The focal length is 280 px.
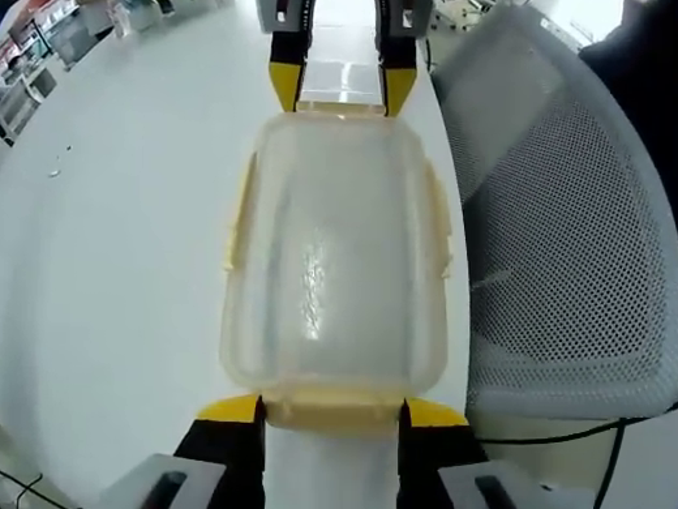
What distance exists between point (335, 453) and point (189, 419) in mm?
118

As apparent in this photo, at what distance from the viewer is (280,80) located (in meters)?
0.148

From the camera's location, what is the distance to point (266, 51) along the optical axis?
13.44 inches

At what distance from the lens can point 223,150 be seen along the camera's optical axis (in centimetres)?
25.8

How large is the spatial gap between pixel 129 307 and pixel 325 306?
18.8 cm

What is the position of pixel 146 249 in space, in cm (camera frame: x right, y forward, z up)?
(-18.2, 21.6, 0.7)

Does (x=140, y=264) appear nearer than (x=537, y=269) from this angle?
No

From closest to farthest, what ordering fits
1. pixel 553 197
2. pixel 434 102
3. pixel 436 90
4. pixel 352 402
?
1. pixel 352 402
2. pixel 553 197
3. pixel 434 102
4. pixel 436 90

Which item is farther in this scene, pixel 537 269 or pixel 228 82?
pixel 228 82

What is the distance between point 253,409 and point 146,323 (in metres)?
0.170

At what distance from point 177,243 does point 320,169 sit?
0.145 meters

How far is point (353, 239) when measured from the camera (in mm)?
174

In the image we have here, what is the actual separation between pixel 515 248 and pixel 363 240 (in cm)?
14.4

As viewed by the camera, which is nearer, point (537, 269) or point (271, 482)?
point (271, 482)

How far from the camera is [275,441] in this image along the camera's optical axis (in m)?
0.166

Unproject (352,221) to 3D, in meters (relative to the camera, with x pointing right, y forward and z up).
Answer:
(0.009, 0.178, 0.022)

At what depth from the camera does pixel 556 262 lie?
0.163 meters

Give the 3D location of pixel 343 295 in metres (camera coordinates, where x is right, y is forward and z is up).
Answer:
(0.003, 0.161, -0.024)

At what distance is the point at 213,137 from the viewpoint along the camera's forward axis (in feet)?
0.872

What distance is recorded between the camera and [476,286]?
23.2 cm

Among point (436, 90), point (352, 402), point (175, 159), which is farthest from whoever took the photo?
point (436, 90)

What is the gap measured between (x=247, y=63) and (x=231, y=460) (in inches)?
17.83

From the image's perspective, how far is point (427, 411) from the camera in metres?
0.087
